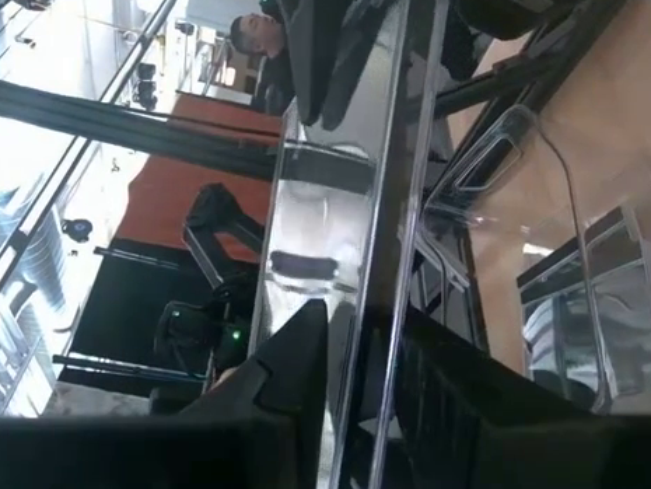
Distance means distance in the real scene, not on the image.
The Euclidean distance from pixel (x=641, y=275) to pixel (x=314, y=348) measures 13 inches.
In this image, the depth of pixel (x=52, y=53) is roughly 119 inches.
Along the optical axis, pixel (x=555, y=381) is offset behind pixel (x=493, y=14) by 7 inches.
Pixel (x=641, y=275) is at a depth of 12 inches.
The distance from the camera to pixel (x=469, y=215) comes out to 23 inches.
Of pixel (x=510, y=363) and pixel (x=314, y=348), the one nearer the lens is pixel (x=314, y=348).
